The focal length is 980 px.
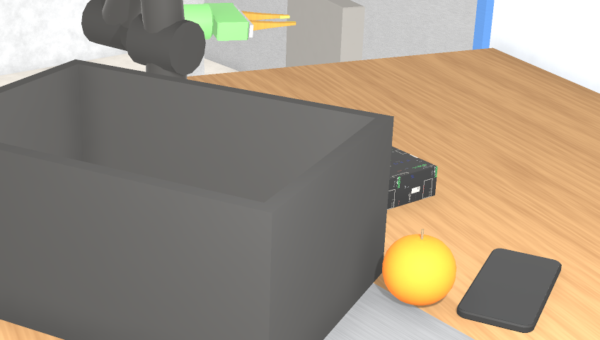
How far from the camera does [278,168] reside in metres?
1.01

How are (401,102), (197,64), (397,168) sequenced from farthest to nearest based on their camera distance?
(401,102), (197,64), (397,168)

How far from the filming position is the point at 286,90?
5.217ft

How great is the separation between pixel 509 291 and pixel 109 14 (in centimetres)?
70.1

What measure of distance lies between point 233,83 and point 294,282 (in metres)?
0.85

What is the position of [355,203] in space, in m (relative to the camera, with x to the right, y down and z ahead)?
(0.051, 0.031, 0.900)

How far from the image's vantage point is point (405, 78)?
5.502 ft

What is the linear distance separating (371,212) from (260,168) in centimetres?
14.1

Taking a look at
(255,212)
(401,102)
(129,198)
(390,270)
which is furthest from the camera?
(401,102)

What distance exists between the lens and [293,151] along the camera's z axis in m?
1.00

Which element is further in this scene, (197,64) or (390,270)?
(197,64)

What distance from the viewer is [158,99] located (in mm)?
1052

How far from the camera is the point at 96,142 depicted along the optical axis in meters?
1.11

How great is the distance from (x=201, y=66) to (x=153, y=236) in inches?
92.94

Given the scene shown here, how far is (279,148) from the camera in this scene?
1.00 meters

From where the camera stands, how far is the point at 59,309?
2.844 ft

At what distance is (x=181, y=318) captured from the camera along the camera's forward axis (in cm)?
80.8

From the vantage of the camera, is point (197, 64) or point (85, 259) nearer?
point (85, 259)

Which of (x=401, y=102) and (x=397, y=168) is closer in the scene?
(x=397, y=168)

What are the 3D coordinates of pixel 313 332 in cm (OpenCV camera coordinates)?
(1.2, 14.3, 86.5)

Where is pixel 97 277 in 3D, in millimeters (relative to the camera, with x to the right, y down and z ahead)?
(-172, 91, 834)

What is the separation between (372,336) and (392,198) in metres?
0.29

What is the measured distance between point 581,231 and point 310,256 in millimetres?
438
